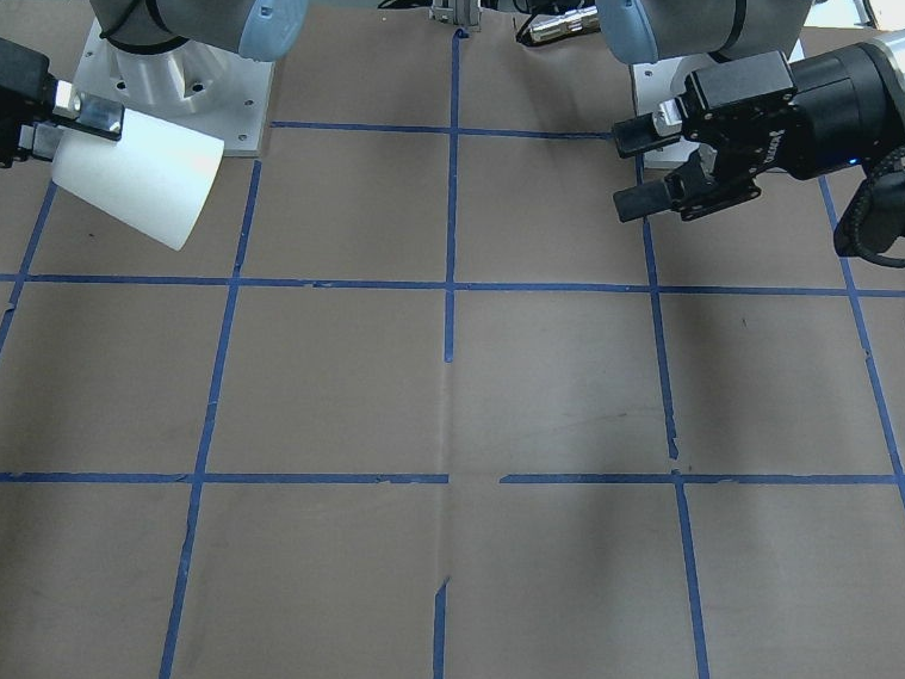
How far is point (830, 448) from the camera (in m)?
0.89
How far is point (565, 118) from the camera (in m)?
1.10
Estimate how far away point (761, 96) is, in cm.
47.5
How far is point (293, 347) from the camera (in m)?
0.92
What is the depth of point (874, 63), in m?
0.51
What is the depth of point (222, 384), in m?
0.90
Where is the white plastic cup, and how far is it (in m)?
(157, 177), 0.511 m
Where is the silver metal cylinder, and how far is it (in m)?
(575, 22), 1.176 m
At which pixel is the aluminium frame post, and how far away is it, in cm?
(457, 0), 116.2 cm
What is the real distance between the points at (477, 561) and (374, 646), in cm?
12.2
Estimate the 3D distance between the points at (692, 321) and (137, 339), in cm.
62.0
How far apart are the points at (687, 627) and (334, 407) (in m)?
0.42
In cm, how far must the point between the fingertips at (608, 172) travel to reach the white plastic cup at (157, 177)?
28.2
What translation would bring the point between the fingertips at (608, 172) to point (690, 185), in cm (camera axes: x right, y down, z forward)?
5.9, 0.3, 2.7
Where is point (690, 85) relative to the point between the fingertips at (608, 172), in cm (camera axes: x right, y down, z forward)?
3.8, -3.4, -7.1
